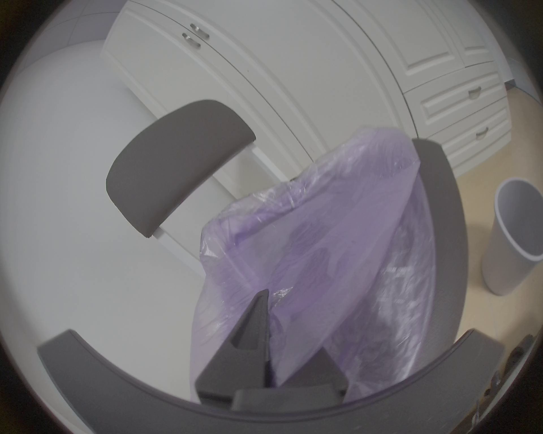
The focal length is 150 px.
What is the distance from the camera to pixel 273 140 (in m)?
0.496

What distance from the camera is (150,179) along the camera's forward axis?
249 millimetres

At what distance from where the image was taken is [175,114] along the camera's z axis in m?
0.281

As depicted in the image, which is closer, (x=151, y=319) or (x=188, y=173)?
(x=188, y=173)

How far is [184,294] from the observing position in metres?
0.499

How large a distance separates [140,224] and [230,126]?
0.319 m

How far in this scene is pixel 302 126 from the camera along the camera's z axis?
441mm

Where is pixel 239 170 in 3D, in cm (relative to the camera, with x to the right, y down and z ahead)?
(-13.4, -20.2, 59.8)

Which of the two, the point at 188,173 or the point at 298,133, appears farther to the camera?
the point at 298,133

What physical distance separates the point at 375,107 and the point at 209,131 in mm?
509

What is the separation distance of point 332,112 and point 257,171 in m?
0.361

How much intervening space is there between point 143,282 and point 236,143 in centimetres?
57.4

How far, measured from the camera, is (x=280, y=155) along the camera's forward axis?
52.9cm

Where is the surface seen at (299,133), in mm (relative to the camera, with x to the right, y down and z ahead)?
(99, -291, 458)

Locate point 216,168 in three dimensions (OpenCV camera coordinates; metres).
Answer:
(-0.135, -0.122, 0.338)

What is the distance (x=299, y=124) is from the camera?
43.8 cm

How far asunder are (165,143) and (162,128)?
0.159 feet

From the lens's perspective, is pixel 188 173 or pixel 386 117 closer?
pixel 188 173

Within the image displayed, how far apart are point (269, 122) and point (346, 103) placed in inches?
10.46

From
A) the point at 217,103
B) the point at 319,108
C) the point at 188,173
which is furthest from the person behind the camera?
the point at 319,108

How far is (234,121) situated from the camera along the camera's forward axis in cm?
35.0

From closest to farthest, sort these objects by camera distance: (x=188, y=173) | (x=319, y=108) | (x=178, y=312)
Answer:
(x=188, y=173) < (x=319, y=108) < (x=178, y=312)

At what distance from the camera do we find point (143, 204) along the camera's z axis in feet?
0.785
